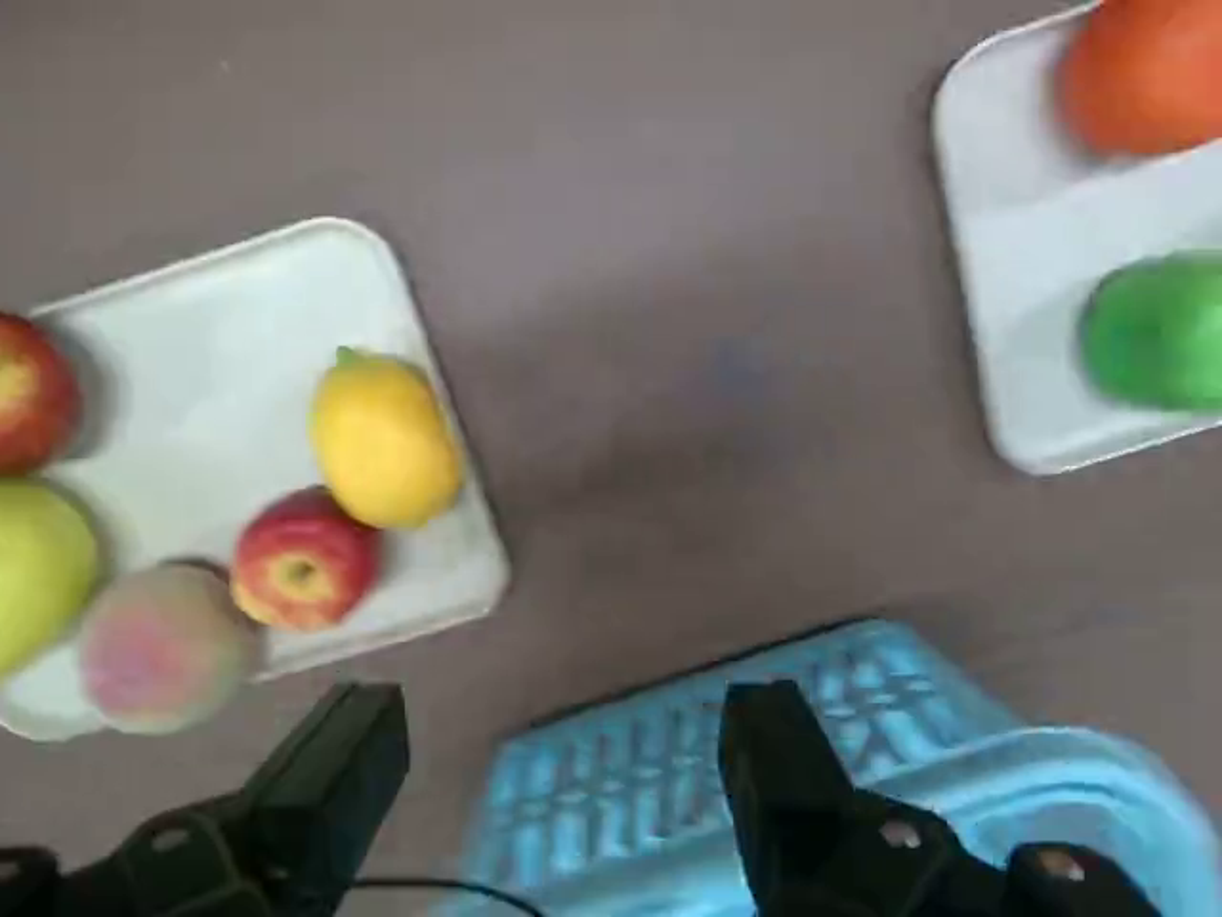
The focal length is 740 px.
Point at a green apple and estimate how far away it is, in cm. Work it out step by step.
Location: (1158, 327)
Edge pixels: (1150, 260), (1150, 405)
Span in pixels = 405 − 260 = 145 px
True span ≈ 6.9 cm
Distance = focal length × true span / span in pixels = 740 × 6.9 / 145 = 35.2 cm
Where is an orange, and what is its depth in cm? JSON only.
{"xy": [1144, 67], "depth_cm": 29.6}
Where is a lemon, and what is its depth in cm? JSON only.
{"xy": [386, 442], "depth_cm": 32.7}
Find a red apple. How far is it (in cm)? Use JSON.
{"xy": [300, 560], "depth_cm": 34.7}
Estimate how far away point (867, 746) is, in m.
0.307
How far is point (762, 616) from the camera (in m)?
0.419
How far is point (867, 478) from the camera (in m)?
0.401
